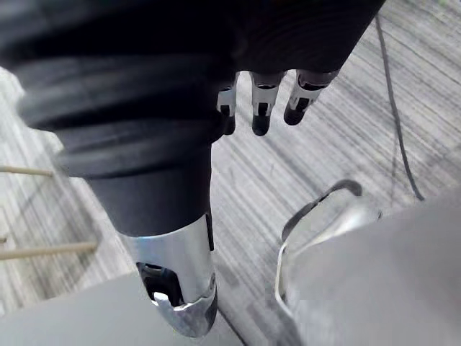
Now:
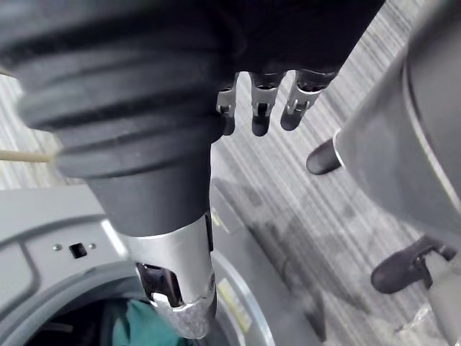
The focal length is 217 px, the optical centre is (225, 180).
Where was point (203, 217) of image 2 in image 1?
on the gripper
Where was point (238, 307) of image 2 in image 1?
out of view
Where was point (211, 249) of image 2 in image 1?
on the gripper
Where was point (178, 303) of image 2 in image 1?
on the gripper
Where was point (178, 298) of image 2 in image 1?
on the gripper
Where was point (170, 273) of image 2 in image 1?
on the gripper
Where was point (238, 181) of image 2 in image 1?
hidden
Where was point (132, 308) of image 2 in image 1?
out of view
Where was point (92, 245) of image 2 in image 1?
out of view
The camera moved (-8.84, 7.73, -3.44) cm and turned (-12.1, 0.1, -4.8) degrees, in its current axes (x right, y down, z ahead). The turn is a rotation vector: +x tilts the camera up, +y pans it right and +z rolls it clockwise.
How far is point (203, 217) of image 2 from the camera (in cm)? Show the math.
In image 1: it moves with the camera, so can't triangulate
Estimated depth ≈ 6.6 cm
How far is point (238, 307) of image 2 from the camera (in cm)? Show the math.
In image 1: out of view, so can't triangulate
Estimated depth ≈ 36.3 cm
